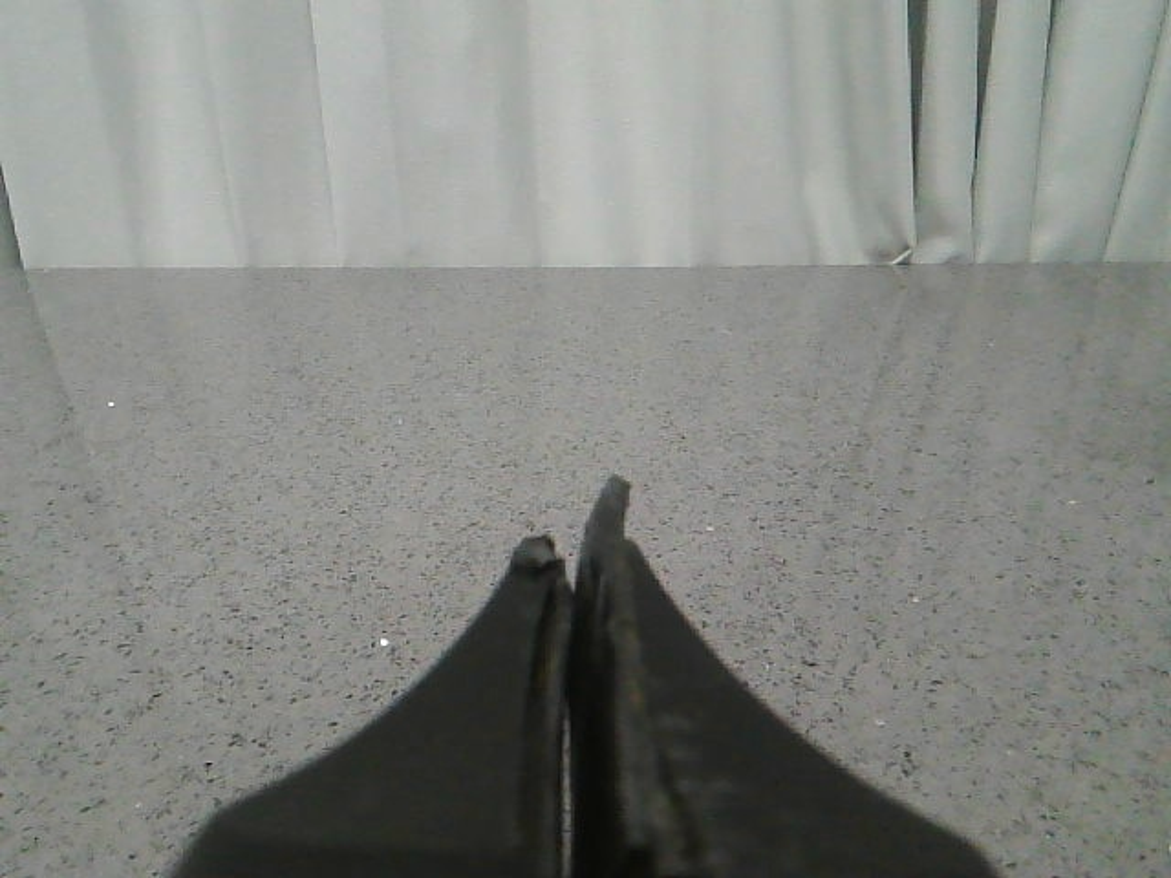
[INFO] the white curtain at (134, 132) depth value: 785 millimetres
